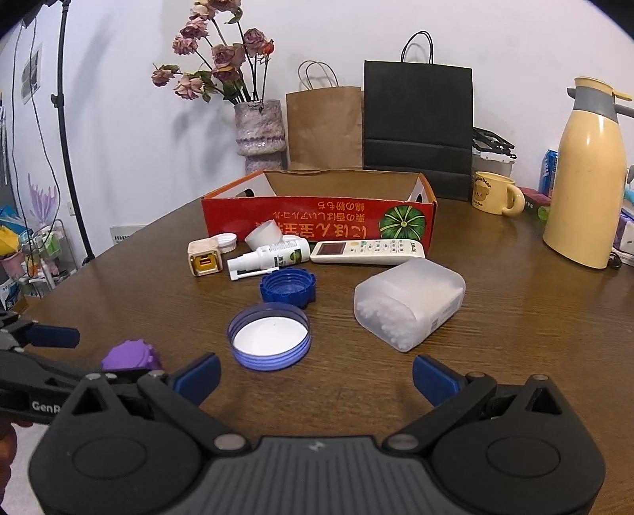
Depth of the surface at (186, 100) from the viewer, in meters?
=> Roughly 0.756 meters.
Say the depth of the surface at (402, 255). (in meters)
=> Roughly 0.317 meters.
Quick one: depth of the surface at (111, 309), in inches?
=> Roughly 11.3 inches.
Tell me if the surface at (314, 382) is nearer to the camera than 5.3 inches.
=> No.
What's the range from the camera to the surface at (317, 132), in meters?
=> Roughly 0.673 meters.
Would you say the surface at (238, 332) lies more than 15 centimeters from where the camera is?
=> Yes.
